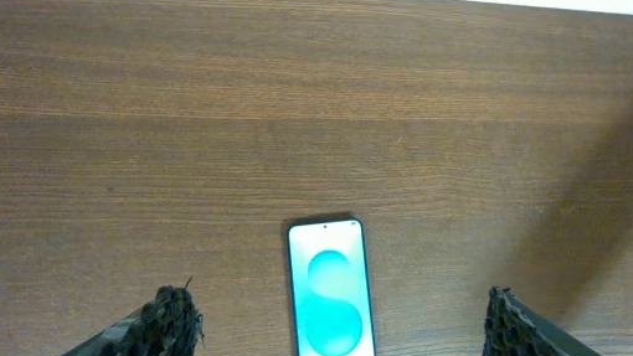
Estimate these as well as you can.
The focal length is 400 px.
Prompt: In three-dimensional space, how far apart are pixel column 125, row 113 and pixel column 32, row 215, in mm?
Response: ~121 millimeters.

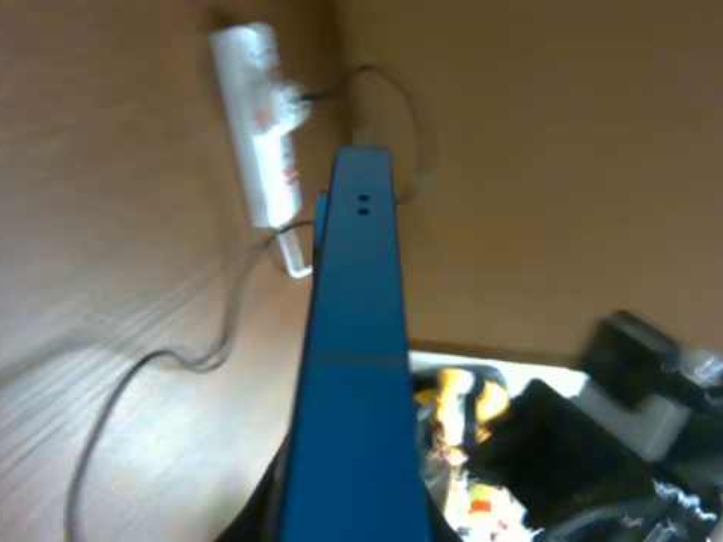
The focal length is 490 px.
Prompt: In three-dimensional space, how far apart are pixel column 36, row 422 and pixel column 649, row 294, in mm?
Response: ~876 millimeters.

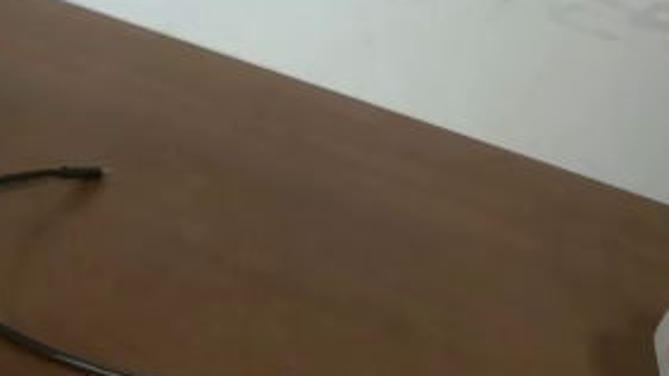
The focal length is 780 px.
Prompt: In three-dimensional space, how far apart are pixel column 286, row 262 and pixel column 13, row 267, in mm?
Response: ~139 millimeters.

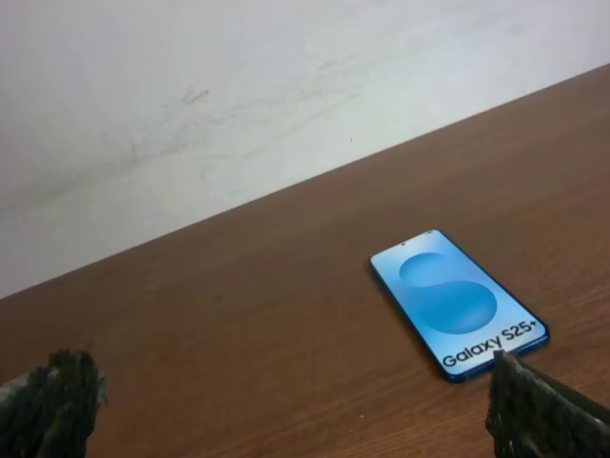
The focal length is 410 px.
Prompt: In three-dimensional space, how far apart are pixel column 23, row 75 and pixel column 140, row 143, in mm?
Response: ~159 millimeters.

